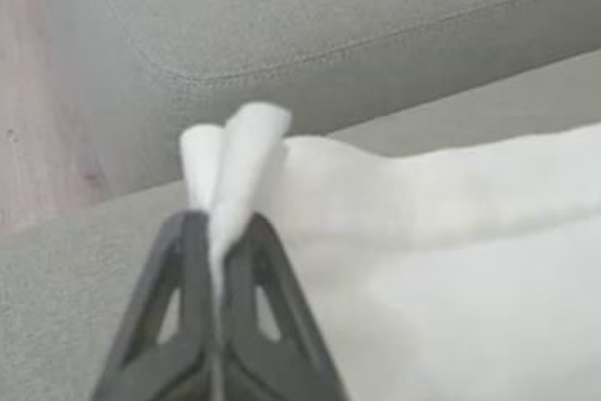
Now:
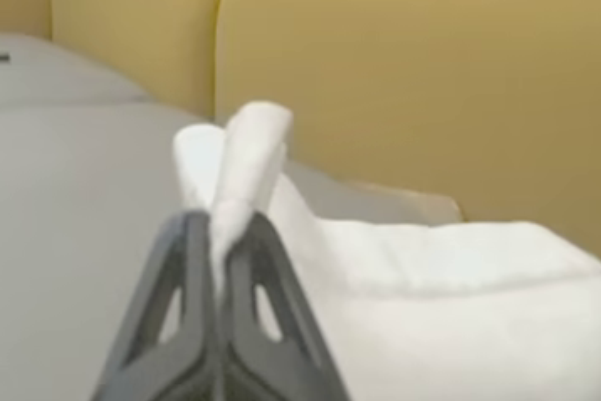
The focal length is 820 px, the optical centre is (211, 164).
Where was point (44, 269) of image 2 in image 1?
out of view
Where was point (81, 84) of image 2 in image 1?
out of view
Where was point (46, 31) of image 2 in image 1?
out of view
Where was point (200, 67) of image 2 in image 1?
out of view
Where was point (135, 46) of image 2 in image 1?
out of view
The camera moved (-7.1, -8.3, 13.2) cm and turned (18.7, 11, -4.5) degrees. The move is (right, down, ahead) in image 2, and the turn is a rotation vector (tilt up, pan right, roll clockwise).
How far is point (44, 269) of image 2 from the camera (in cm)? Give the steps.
In image 1: out of view, so can't triangulate
Depth by eye ≈ 75.0 cm
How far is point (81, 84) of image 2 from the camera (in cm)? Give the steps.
In image 1: out of view, so can't triangulate
Depth by eye ≈ 164.1 cm
